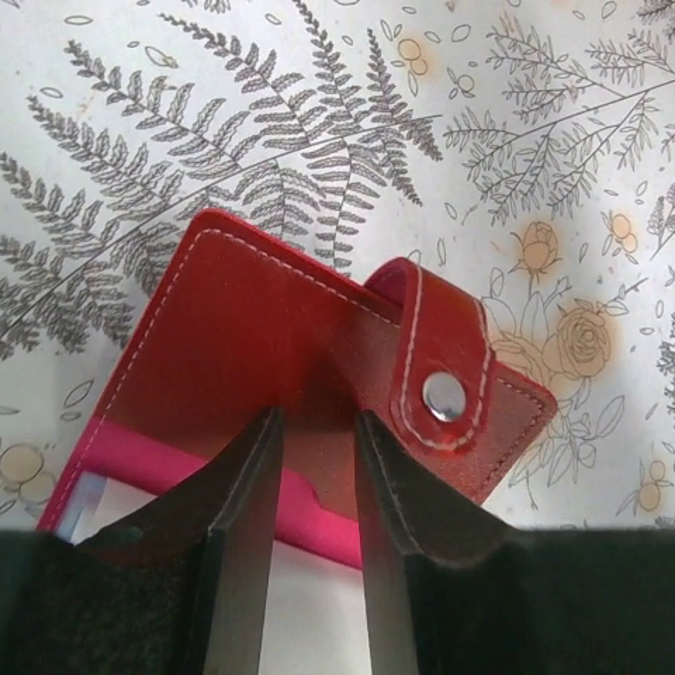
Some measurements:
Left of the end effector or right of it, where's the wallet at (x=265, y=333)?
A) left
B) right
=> A
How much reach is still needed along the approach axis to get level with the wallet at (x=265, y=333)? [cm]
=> 0.8 cm
